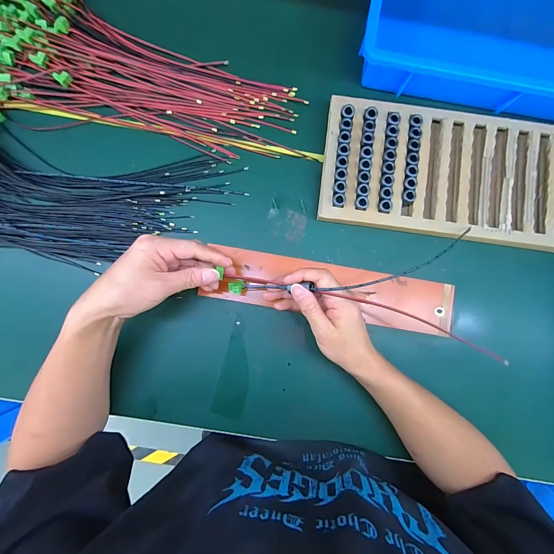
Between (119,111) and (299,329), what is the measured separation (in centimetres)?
39.7

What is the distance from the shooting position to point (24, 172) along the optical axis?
42.4cm

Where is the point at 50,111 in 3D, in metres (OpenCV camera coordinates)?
(-0.315, -0.232, 0.436)

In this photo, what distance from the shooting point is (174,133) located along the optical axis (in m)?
0.438

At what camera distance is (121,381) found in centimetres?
41.1

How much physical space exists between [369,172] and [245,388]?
0.336m

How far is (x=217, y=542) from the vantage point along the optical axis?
243mm

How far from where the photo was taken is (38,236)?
418mm

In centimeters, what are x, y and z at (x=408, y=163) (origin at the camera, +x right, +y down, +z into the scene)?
(17.9, -15.4, 40.7)

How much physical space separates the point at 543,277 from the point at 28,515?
2.119ft

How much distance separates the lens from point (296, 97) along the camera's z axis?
1.445ft

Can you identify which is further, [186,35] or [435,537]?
[186,35]

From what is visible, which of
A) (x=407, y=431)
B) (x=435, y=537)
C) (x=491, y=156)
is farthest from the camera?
(x=491, y=156)

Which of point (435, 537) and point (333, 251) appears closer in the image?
point (435, 537)

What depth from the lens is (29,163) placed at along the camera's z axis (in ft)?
1.428

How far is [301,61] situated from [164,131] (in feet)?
0.756

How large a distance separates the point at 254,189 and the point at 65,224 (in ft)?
0.839

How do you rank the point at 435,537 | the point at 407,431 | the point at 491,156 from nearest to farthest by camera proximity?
the point at 435,537 → the point at 407,431 → the point at 491,156

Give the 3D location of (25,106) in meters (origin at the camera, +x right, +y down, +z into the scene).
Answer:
(-0.347, -0.237, 0.434)

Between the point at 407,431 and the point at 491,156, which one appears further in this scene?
the point at 491,156

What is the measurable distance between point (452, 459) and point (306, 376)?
0.190m

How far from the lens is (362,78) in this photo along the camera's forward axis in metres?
0.434

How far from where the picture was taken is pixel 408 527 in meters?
0.276
